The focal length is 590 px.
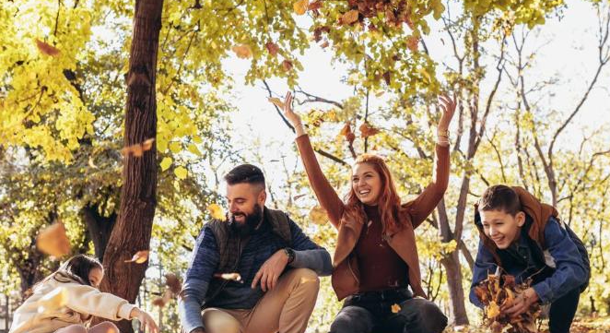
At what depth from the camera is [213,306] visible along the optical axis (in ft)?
12.4

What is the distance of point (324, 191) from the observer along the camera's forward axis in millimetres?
4113

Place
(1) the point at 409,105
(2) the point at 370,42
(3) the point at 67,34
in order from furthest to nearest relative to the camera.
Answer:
1. (1) the point at 409,105
2. (3) the point at 67,34
3. (2) the point at 370,42

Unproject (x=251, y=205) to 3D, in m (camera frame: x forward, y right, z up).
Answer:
(3.74, -0.34, -0.25)

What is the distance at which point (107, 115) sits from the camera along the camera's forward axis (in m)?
16.2

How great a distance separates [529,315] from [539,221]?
2.04 ft

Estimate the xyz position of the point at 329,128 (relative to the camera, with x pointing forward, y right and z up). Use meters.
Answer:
(18.30, 0.76, 1.18)

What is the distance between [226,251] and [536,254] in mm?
1899

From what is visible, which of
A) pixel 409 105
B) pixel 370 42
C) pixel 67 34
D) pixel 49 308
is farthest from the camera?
pixel 409 105

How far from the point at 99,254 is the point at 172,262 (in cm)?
752

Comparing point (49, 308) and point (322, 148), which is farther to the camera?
point (322, 148)

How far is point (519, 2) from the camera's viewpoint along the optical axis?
21.9 feet

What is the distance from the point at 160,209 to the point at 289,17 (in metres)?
10.3

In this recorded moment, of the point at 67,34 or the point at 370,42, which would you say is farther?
the point at 67,34

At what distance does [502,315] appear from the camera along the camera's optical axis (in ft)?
10.2

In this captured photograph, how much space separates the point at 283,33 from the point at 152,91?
7.08ft

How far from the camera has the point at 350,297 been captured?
3967 millimetres

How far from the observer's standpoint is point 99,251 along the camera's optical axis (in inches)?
611

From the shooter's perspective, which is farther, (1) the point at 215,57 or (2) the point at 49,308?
(1) the point at 215,57

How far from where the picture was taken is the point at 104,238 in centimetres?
1585

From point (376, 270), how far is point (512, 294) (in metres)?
1.04

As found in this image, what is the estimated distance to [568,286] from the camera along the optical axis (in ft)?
10.7

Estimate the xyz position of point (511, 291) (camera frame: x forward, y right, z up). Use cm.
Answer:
(312, 110, -66)
